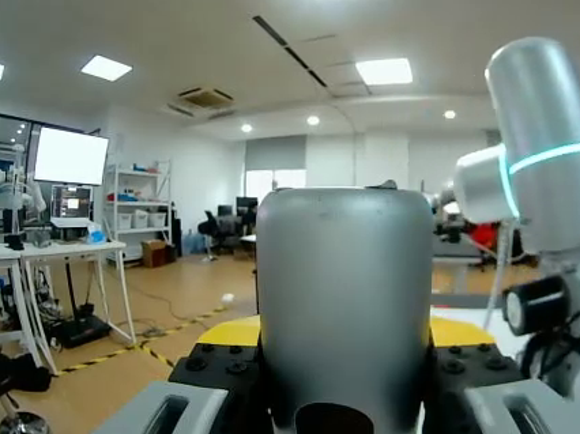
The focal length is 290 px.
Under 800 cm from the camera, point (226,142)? Yep
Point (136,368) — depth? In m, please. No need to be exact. About 1.47 m
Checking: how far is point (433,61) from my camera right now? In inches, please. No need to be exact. About 100 in
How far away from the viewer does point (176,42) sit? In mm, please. About 2410 mm
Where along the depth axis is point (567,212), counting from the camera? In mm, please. About 132 mm
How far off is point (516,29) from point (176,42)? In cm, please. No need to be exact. About 331 cm
